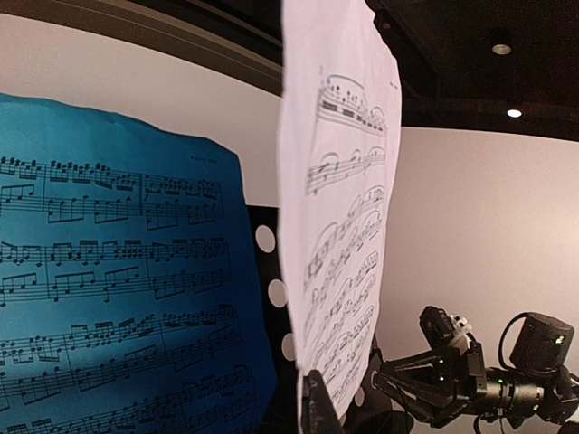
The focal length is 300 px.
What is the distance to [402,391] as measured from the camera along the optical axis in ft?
0.873

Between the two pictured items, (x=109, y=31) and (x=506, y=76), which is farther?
(x=506, y=76)

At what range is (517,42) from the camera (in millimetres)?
1796

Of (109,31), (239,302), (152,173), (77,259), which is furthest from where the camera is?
(109,31)

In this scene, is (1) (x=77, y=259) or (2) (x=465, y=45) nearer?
(1) (x=77, y=259)

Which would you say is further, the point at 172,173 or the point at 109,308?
the point at 172,173

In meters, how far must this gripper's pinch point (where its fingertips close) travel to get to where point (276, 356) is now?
0.115

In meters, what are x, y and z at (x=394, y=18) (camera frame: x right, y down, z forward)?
(0.908, -1.932, 2.287)

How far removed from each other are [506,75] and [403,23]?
1134mm

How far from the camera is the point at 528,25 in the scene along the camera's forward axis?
1.560m

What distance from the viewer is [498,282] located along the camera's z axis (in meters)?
0.595

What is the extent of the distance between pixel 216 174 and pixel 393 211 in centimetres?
67.8

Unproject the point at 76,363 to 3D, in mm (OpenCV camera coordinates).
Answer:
(-97, 60, 100)

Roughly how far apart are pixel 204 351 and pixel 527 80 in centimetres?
333.3

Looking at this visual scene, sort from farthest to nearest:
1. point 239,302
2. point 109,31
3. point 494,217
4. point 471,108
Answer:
point 471,108, point 109,31, point 494,217, point 239,302

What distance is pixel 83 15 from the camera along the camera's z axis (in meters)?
1.517

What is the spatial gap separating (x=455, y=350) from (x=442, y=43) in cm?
300.9

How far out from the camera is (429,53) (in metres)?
2.534

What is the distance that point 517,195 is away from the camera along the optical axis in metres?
0.570

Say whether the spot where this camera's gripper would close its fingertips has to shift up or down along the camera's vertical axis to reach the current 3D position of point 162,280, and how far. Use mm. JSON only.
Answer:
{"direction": "up", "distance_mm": 24}

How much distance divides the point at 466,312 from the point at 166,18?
2714 millimetres

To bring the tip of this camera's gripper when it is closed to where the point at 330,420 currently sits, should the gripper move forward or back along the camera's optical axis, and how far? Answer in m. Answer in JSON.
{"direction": "back", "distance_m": 0.030}

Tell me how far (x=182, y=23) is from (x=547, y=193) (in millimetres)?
2686

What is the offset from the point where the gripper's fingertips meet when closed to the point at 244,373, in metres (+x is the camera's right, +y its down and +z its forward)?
(-0.033, 0.037, 0.076)

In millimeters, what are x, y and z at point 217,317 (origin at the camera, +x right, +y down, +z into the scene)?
(-47, 54, 168)

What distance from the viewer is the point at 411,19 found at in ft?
7.208

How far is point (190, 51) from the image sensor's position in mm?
2258
